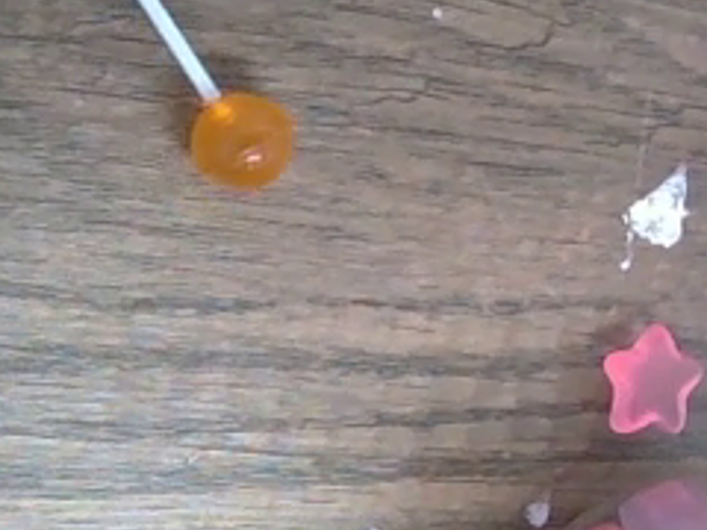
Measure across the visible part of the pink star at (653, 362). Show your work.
Actual span ≈ 1.9 cm
Edges: (653, 325), (653, 425)
Span in the image = 425 - 325 = 100 px
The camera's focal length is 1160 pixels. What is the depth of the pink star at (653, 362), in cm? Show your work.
Depth = focal length * actual span / span in the image = 1160 * 1.9 / 100 = 22.0 cm
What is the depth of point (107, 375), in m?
0.169
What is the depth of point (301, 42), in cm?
17.8
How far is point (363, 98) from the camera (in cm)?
18.4
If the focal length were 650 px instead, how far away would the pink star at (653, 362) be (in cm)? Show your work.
Depth = focal length * actual span / span in the image = 650 * 1.9 / 100 = 12.3 cm
